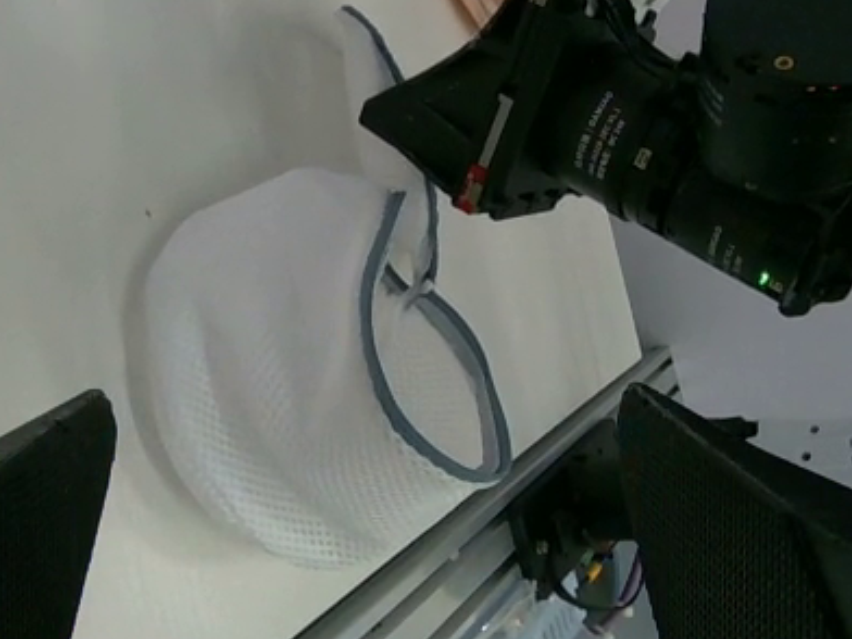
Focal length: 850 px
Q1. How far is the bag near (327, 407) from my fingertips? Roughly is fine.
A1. Approximately 17 cm

